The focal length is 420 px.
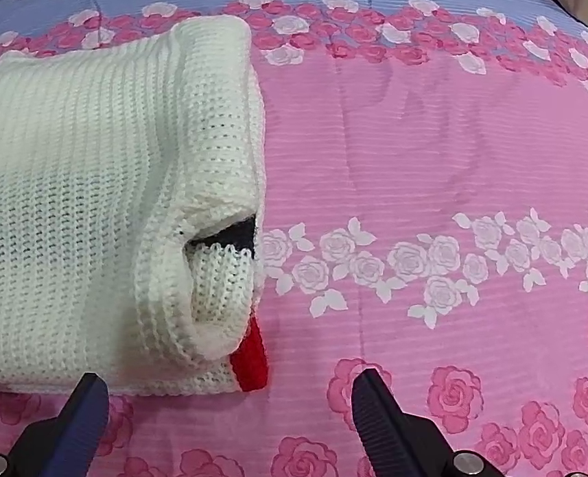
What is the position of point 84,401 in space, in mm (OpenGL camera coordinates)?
(-52, -41, -91)

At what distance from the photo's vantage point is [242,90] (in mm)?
219

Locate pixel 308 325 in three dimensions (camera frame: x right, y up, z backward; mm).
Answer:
(9, -48, -234)

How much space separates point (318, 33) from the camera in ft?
1.262

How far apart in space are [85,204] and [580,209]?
0.363 metres

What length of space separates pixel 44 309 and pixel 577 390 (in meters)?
0.321

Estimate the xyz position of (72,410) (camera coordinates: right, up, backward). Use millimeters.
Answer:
(-52, -41, -86)

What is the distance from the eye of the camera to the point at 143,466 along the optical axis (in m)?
0.185

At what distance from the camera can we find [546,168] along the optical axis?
1.052ft

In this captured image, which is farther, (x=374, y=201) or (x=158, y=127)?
(x=374, y=201)

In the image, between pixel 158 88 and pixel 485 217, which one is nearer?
pixel 158 88

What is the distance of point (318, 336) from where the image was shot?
0.760 ft

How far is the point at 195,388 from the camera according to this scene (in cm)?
19.3

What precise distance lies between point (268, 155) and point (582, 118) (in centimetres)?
34.9

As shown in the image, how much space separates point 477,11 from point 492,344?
415 mm

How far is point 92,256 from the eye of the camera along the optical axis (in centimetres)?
18.6

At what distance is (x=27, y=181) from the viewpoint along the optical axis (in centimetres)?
19.4

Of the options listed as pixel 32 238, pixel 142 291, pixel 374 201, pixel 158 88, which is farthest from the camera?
pixel 374 201

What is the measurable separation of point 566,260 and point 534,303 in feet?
0.179

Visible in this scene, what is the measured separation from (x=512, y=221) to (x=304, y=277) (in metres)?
0.164

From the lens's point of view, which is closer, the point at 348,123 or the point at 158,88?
the point at 158,88

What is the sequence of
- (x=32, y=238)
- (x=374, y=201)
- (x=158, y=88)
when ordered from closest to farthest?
(x=32, y=238)
(x=158, y=88)
(x=374, y=201)

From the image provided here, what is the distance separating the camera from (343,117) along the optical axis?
1.056 ft
